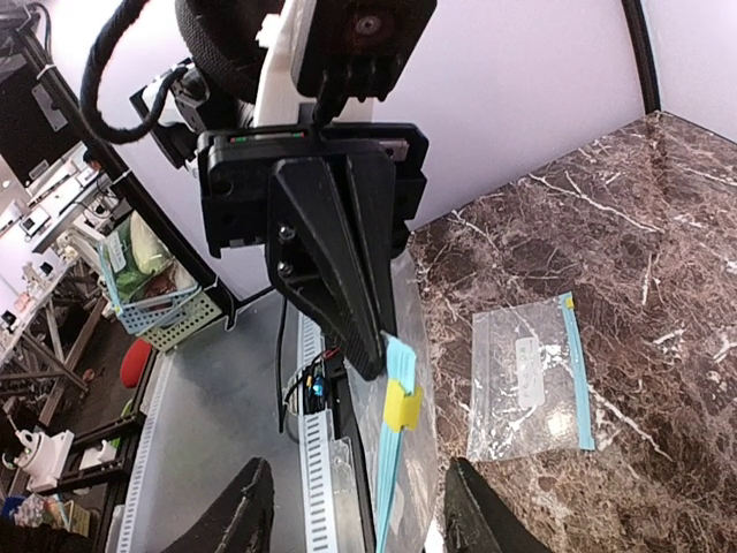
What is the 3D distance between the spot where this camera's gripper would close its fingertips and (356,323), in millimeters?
48

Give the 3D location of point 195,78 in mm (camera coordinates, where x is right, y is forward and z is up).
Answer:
(-111, 230, 135)

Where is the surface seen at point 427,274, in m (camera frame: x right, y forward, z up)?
(0.107, 0.599, 0.004)

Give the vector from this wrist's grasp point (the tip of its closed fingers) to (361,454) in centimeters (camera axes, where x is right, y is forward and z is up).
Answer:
(0.3, 32.7, -15.0)

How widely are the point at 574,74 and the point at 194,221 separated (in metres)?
0.78

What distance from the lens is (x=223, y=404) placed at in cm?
59.9

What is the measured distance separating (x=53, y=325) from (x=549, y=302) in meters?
3.79

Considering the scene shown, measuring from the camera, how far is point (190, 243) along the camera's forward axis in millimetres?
721

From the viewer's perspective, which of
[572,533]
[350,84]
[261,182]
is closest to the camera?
[350,84]

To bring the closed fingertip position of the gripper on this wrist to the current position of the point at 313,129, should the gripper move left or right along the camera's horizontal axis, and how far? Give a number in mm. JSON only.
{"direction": "left", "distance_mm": 18}

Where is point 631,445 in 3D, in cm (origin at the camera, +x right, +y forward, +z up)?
(25.0, 27.8, -15.3)

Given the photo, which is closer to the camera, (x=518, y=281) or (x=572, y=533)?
(x=572, y=533)

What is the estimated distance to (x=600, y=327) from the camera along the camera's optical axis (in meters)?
0.38

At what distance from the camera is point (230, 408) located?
584mm

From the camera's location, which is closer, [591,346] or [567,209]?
[591,346]

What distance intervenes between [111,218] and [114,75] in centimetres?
39.7

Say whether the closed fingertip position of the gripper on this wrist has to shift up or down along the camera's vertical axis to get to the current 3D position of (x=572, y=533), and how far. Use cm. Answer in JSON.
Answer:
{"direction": "down", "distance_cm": 16.6}

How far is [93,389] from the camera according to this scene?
2.63 metres

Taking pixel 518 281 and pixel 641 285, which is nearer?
pixel 641 285

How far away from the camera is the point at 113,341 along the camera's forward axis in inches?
121.95

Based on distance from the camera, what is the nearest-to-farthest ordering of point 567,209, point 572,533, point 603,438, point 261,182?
point 261,182
point 572,533
point 603,438
point 567,209

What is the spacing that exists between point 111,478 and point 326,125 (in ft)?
2.46

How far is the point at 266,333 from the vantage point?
0.69 meters

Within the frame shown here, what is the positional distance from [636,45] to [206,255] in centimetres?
97.9

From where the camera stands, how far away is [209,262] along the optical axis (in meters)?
0.75

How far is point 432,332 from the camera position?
19.99 inches

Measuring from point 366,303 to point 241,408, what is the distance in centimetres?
52.0
